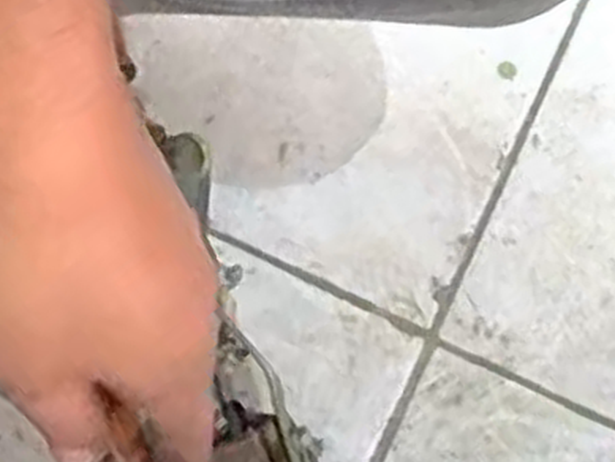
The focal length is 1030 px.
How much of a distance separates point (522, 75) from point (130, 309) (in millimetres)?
415

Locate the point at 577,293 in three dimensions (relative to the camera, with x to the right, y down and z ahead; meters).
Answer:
(0.155, 0.036, 0.590)

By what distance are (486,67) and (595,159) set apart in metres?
0.087

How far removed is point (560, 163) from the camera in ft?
2.014

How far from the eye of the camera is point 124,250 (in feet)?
0.883

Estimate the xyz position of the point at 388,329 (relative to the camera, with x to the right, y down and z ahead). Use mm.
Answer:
(46, 56, 587)

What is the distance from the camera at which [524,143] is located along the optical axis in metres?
0.617

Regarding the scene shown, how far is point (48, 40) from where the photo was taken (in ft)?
0.784

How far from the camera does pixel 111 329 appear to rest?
276 millimetres

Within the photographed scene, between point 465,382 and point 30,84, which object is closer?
point 30,84

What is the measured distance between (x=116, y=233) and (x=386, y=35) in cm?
40.6

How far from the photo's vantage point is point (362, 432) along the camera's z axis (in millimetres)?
573

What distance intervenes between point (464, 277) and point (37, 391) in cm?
34.9

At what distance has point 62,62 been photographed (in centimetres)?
24.3

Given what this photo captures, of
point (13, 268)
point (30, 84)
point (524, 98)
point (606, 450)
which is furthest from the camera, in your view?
point (524, 98)

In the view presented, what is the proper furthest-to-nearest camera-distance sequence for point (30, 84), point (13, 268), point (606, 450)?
point (606, 450)
point (13, 268)
point (30, 84)

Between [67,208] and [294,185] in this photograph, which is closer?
[67,208]

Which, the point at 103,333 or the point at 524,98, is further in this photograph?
the point at 524,98

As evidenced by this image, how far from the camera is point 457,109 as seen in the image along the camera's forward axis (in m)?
0.624

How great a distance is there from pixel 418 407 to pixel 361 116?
0.177m

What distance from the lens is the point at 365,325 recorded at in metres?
0.587

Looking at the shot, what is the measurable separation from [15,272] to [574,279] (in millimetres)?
396

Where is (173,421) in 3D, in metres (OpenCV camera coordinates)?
(-0.040, 0.057, 0.315)
